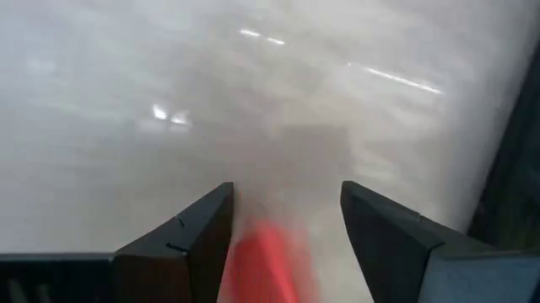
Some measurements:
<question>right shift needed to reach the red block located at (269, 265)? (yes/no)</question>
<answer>No.</answer>
